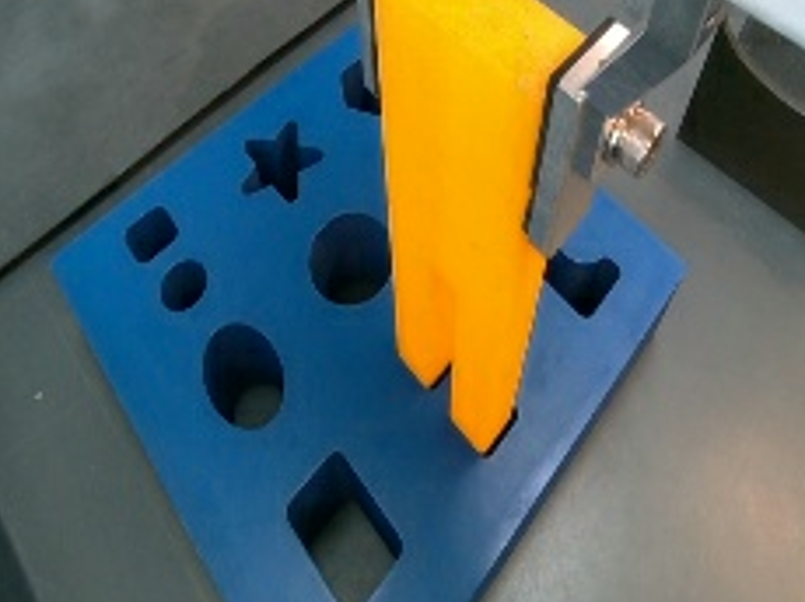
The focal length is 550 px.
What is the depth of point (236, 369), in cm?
27.9
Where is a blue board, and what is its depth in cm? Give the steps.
Location: (253, 271)
Opposite edges: (102, 221), (537, 503)
Size in pixels = √((537 - 102)² + (503 - 221)²) = 518 px
True size ≈ 24.0 cm
Distance from the camera = focal length · true size / size in pixels = 550 · 24.0 / 518 = 25.5 cm
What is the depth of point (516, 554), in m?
0.258
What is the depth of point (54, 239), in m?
0.338
